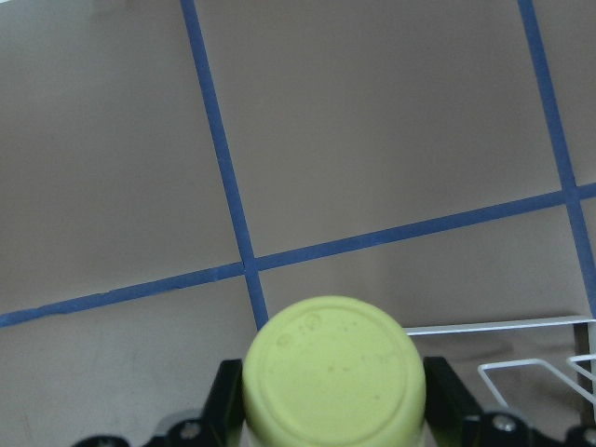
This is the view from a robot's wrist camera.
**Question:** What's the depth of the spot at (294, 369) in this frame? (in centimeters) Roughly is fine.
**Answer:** I'd say 14 centimeters.

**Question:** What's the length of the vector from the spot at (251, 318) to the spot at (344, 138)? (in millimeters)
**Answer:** Approximately 148 millimeters.

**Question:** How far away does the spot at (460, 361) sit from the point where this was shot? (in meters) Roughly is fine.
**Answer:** 0.31 meters or so.

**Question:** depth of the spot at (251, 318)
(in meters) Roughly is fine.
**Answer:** About 0.32 meters from the camera.

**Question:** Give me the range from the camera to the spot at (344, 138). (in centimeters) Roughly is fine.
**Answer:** Roughly 32 centimeters from the viewpoint.

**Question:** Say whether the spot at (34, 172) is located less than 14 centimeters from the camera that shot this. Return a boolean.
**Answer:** False

